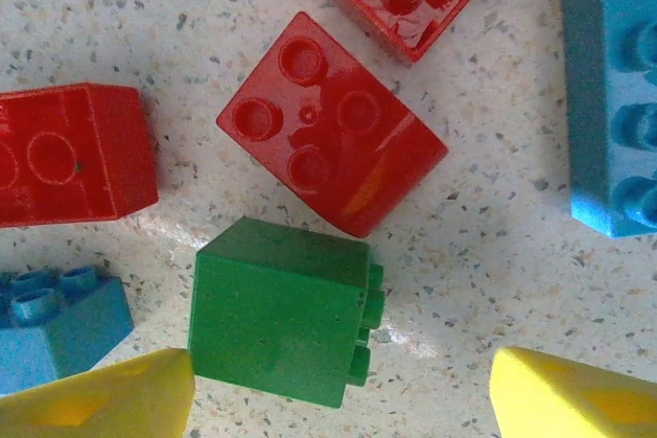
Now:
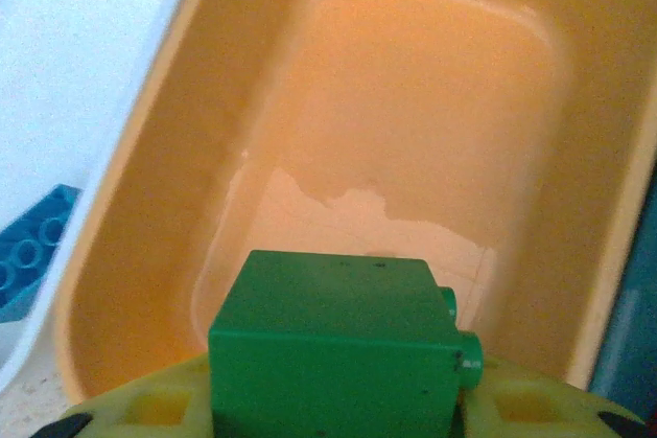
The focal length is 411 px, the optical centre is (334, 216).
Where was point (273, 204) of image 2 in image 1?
out of view
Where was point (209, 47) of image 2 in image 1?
out of view
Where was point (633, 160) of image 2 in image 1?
out of view
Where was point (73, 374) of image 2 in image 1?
out of view
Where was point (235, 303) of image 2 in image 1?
on the gripper
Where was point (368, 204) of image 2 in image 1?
out of view
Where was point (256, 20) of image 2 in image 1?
out of view
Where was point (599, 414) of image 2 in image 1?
on the gripper
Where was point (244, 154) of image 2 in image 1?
out of view
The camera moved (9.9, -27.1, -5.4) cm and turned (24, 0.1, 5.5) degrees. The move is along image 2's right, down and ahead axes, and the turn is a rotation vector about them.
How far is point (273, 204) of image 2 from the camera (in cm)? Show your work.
Same point in image 1: out of view, so can't triangulate
Depth by eye ~ 19.7 cm
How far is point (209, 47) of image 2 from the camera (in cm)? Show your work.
Same point in image 1: out of view, so can't triangulate
Depth by eye ~ 16.1 cm
